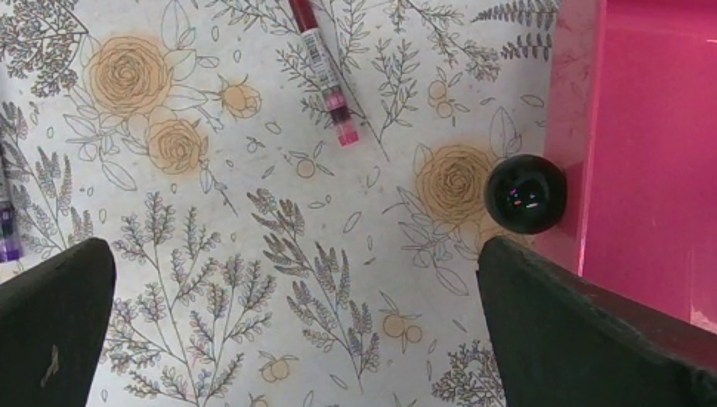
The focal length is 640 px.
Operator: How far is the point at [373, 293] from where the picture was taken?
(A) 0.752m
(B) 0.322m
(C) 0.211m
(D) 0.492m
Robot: (B) 0.322m
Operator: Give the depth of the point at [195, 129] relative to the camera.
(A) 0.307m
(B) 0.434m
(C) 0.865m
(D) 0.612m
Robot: (A) 0.307m
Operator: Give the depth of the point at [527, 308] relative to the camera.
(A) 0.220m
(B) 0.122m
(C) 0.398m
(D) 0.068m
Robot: (B) 0.122m
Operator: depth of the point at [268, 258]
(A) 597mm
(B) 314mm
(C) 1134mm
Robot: (B) 314mm
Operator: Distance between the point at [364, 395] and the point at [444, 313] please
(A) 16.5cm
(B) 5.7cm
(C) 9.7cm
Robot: (B) 5.7cm
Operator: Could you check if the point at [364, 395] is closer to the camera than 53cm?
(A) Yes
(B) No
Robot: (A) Yes
